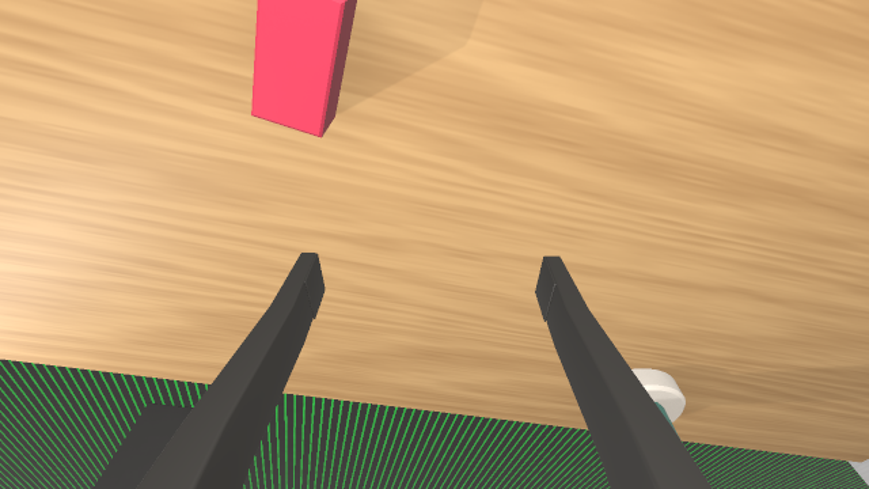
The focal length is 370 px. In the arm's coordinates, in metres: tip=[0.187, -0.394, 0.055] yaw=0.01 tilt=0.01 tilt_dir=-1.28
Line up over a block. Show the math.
Block: pixel (300, 61)
Going straight down, the gripper lands at: (431, 175)
Offset right in the picture ≈ -0.055 m
Offset up in the picture ≈ 0.070 m
Picture right, in the arm's axes = (cos(yaw), sin(yaw)) = (cos(0.01), sin(0.01)) = (1.000, 0.010)
Picture up, in the arm's axes = (-sin(yaw), cos(yaw)) = (-0.010, 1.000)
Move = offset right × picture right + offset up × picture up = -0.055 × (1.000, 0.010) + 0.070 × (-0.010, 1.000) = (-0.056, 0.069) m
Goal = tip + move = (0.187, -0.394) + (-0.056, 0.069) = (0.131, -0.325) m
Length of the move = √((-0.056)² + 0.069²) = 0.089 m
Lined up before moving (within 0.02 m)? 0.089 ≥ 0.02, so no
